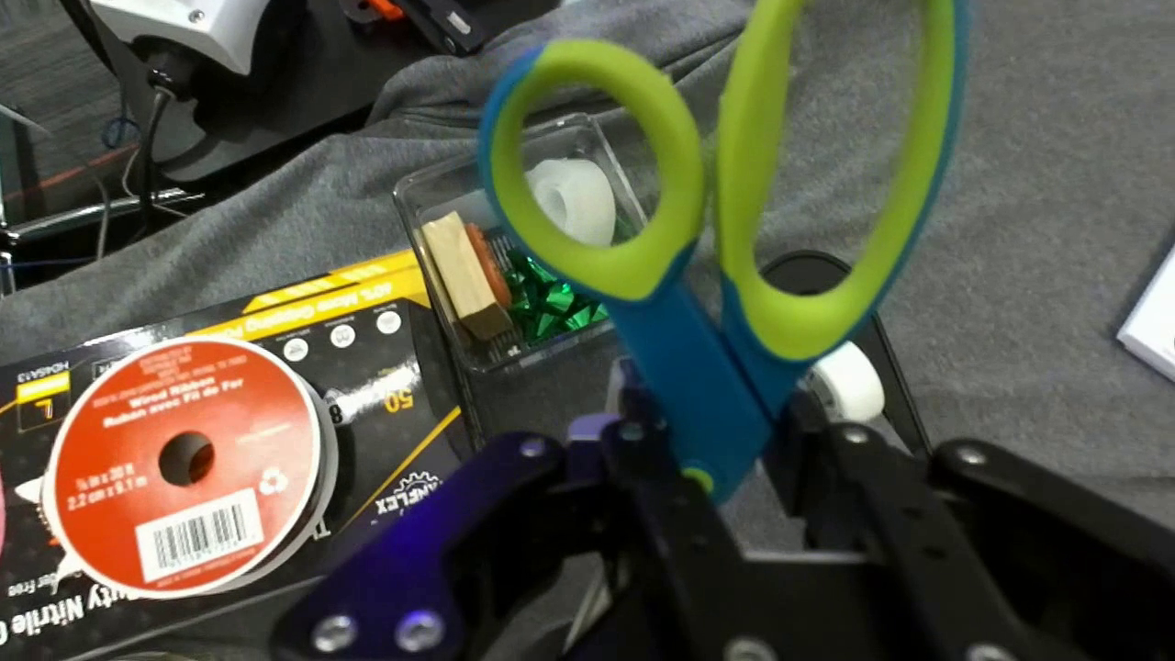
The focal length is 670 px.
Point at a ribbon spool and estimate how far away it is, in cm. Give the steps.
Location: (194, 471)
Endpoints: (100, 377), (278, 566)
Size in the image = √((278 - 100)² + (566 - 377)²) = 260 px
Actual size ≈ 10.2 cm
Depth = focal length · actual size / size in the image = 670 · 10.2 / 260 = 26.3 cm
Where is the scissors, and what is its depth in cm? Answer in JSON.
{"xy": [723, 370], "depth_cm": 13.3}
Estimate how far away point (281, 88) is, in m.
0.409
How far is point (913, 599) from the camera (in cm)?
7.8
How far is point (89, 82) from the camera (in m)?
1.233
